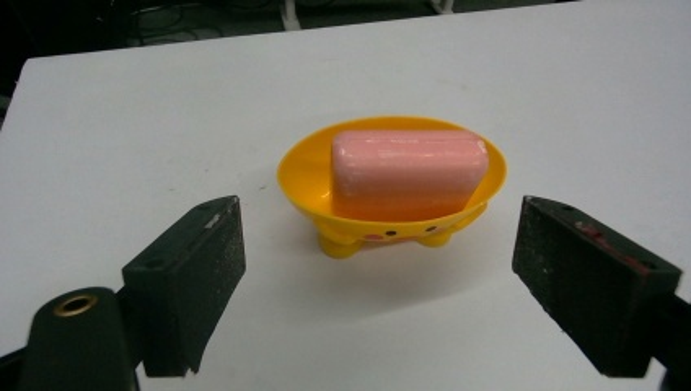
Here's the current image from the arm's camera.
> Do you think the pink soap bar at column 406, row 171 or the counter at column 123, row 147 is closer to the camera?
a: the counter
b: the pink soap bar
b
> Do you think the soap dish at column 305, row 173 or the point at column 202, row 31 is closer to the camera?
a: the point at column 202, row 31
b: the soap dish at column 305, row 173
b
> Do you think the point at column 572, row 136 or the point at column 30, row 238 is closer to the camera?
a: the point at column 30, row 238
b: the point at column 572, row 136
a
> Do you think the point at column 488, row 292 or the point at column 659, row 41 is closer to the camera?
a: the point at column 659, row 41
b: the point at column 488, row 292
b
